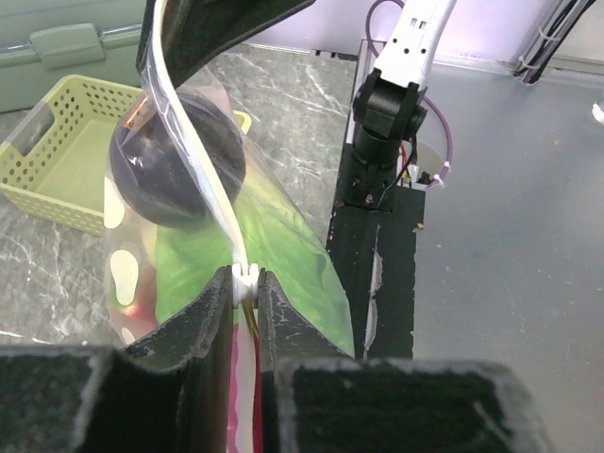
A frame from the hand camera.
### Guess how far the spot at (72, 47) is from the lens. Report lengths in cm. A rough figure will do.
Approx. 56 cm.

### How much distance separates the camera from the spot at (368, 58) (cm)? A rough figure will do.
Approx. 77 cm.

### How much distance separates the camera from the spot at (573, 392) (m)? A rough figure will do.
Approx. 0.48 m.

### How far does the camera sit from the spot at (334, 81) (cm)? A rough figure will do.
Approx. 73 cm.

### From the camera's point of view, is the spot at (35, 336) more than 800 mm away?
No.

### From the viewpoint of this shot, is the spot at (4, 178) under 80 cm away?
Yes.

